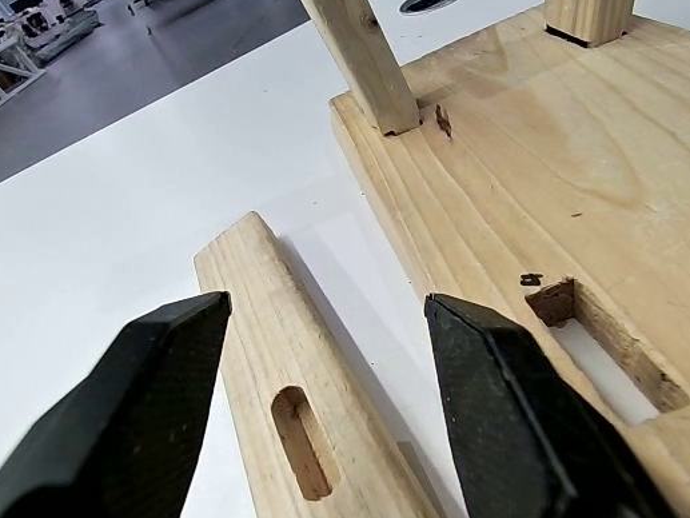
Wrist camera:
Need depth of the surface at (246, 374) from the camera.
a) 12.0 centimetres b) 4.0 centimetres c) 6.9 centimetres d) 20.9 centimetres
a)
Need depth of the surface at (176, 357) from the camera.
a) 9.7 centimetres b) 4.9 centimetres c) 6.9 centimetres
c)
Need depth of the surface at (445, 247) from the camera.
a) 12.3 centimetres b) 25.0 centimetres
a)
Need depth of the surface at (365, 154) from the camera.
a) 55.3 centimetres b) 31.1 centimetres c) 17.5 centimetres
c)
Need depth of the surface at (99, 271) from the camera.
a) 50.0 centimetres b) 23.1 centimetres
b)
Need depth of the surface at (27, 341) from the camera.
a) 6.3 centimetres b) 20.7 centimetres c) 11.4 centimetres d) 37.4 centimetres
b)
